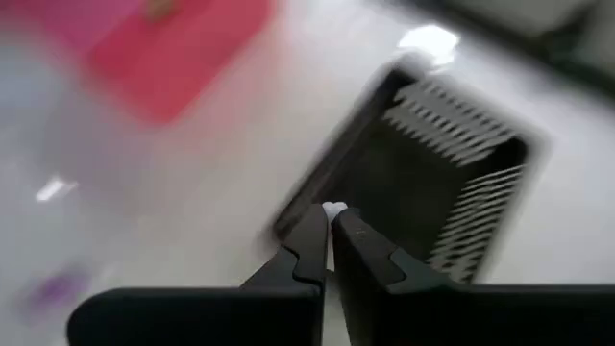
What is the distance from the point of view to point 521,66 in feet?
0.94

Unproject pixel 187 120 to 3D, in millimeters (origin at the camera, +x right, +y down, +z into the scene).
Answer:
(-97, -42, 257)

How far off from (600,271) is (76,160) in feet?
1.32

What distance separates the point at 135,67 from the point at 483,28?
0.32 meters

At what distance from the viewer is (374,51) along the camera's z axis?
28.8cm

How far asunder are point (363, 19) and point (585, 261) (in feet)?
0.89

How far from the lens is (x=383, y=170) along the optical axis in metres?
0.24

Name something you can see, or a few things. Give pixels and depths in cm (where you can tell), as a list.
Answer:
- black bin (452, 183): 24.2 cm
- small white trinket (334, 209)

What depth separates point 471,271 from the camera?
0.592 feet

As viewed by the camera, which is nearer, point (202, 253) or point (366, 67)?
point (202, 253)

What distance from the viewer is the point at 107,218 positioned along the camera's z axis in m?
0.23

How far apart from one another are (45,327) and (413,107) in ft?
0.96

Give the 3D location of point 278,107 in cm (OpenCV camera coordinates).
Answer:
(-2.3, -5.4, 26.4)

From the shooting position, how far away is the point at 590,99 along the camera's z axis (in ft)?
0.91

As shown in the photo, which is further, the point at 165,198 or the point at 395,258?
the point at 165,198

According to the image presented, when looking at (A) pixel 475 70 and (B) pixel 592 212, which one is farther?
(A) pixel 475 70

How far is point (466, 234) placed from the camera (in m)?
0.20

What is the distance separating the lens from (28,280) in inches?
8.34
